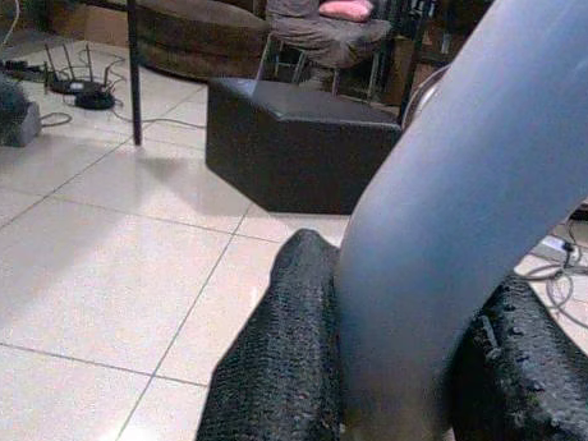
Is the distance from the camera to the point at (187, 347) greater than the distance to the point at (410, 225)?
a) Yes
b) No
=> a) Yes
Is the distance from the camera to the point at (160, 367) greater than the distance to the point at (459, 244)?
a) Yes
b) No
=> a) Yes
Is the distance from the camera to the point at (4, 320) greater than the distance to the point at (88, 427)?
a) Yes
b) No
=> a) Yes
